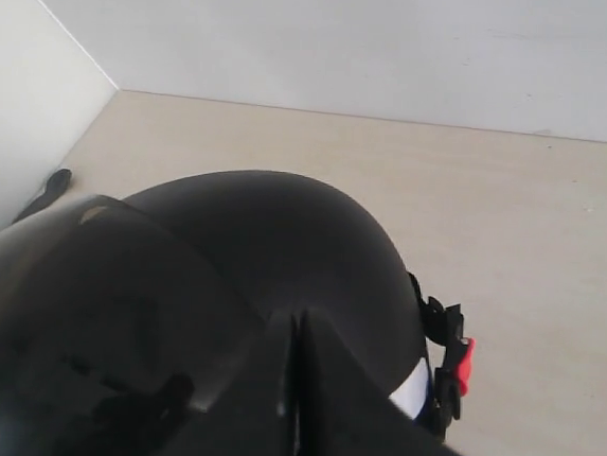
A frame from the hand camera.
Let me know whether the point at (260, 13) is farther from the camera than 2000 mm. Answer yes or no. no
If you stretched a string from the point at (591, 16) straight to the red strap buckle at (465, 361), how long would it be? Use a full sentence. Don't guess: give can't see it if it isn't shown. Measured in 3D, the distance from the point at (591, 16) to the red strap buckle at (465, 361) is 366 mm.
The point at (534, 398) and the point at (407, 141): distance? Use a full sentence. distance from the point at (534, 398) to the point at (407, 141) is roughly 364 mm
Give the pixel coordinates of the helmet shell. Don't guess: give can't see it if it isn't shown. (278, 239)
